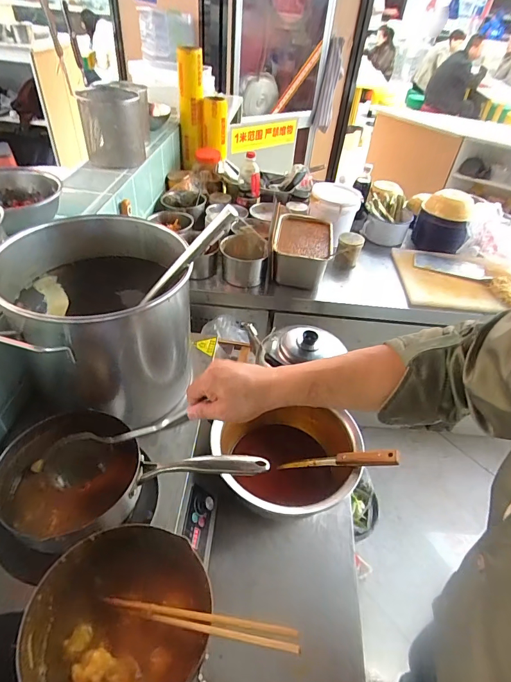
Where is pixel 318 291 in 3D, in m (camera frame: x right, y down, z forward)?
(0.203, -0.158, 1.239)

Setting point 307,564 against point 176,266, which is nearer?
point 176,266

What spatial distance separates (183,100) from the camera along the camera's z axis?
4.615ft

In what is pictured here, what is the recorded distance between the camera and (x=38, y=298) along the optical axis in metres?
0.663

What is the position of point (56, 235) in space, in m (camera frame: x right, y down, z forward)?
(-0.357, -0.189, 0.690)

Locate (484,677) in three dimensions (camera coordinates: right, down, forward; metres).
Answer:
(0.162, 0.238, 0.272)

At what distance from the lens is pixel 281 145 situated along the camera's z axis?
1793 millimetres

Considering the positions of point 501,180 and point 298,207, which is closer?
point 298,207

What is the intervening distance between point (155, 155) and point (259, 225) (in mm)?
423

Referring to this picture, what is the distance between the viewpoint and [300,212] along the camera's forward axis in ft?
4.470

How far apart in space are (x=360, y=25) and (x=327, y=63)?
0.691ft

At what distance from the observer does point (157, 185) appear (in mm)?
1395

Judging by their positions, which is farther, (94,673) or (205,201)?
(205,201)

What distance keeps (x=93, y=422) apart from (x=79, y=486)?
97 millimetres

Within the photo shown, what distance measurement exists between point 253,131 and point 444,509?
1.776 metres

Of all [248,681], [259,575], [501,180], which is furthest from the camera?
[501,180]

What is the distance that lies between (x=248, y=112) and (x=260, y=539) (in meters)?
2.301

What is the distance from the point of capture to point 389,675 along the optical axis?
3.566ft

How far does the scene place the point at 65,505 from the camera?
57.6 centimetres

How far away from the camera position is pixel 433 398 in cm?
44.1

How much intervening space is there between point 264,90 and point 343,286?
1.484 meters

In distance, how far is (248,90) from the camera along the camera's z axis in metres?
1.999

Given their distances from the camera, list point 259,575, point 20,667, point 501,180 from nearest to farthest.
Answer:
point 20,667 → point 259,575 → point 501,180
